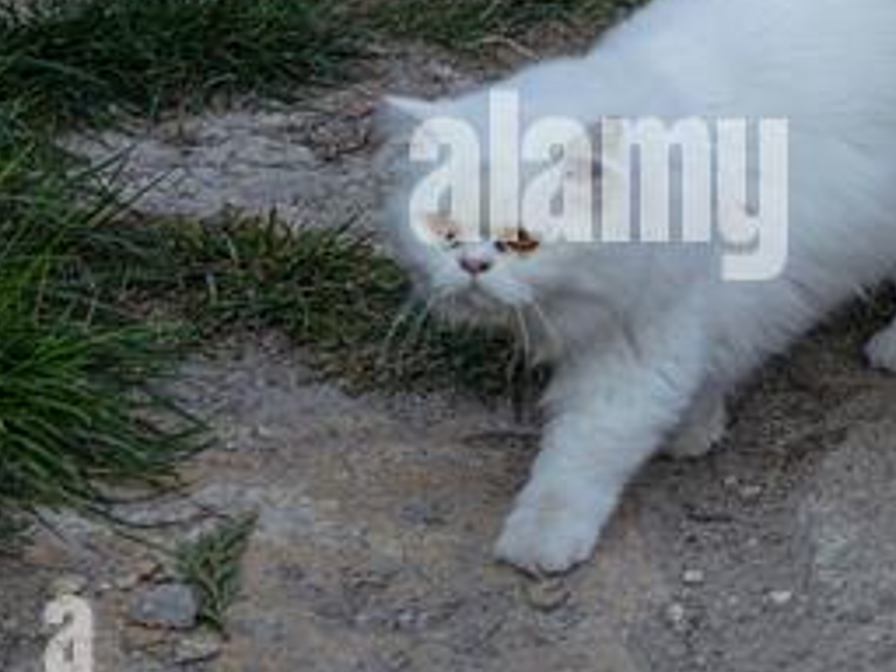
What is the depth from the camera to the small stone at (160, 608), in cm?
302.3
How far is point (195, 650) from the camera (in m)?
2.959
